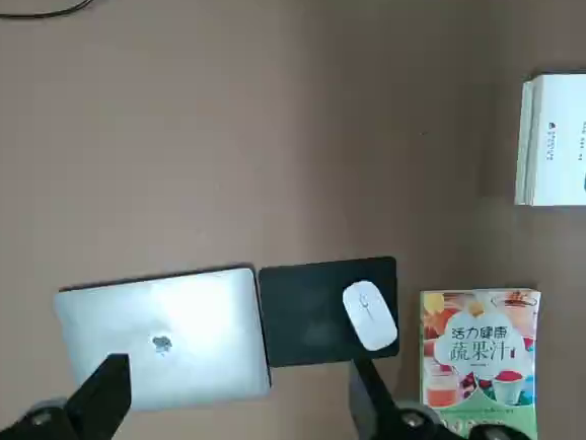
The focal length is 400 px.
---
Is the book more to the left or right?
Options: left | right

right

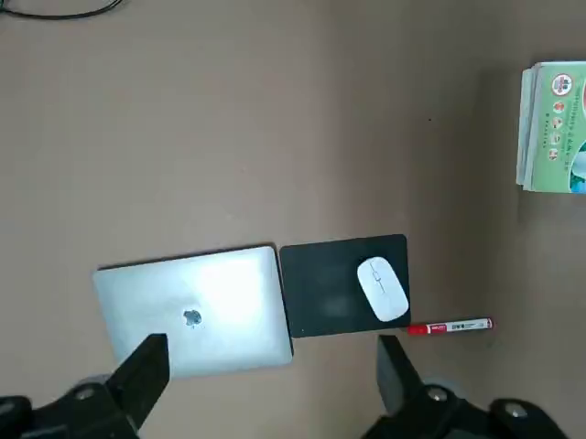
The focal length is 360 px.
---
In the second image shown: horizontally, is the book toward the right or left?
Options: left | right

right

